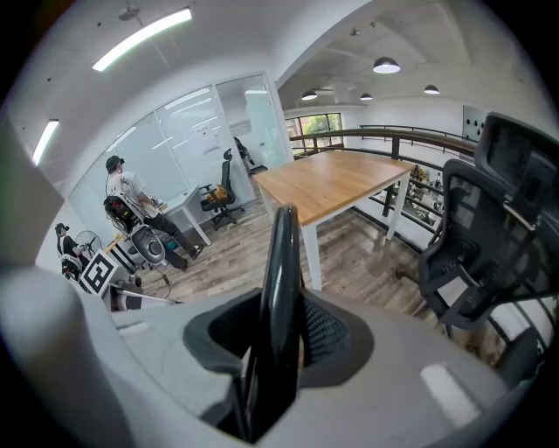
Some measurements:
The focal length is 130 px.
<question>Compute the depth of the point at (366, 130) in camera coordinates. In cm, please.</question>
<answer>Around 104.7 cm</answer>
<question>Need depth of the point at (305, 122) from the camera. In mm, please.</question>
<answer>Around 5292 mm</answer>
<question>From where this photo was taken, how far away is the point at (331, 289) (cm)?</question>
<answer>Around 94.7 cm</answer>
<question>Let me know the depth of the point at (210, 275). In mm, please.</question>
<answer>Around 1374 mm</answer>
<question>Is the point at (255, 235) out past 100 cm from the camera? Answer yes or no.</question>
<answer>Yes</answer>
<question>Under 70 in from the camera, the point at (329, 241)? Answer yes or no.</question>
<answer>Yes</answer>
